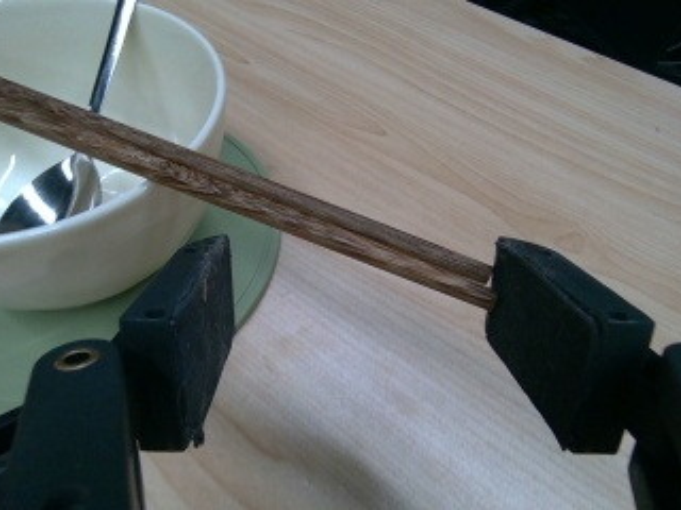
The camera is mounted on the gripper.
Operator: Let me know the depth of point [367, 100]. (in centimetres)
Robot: 25.9 centimetres from the camera.
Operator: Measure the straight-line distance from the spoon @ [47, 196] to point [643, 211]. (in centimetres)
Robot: I'd say 25.8 centimetres.
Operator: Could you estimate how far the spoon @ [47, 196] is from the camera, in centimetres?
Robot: Roughly 15.8 centimetres from the viewpoint.
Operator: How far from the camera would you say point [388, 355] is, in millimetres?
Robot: Estimated at 168 millimetres.
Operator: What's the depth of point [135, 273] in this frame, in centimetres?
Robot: It's about 14.0 centimetres away.
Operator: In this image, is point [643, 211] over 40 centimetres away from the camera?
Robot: Nope
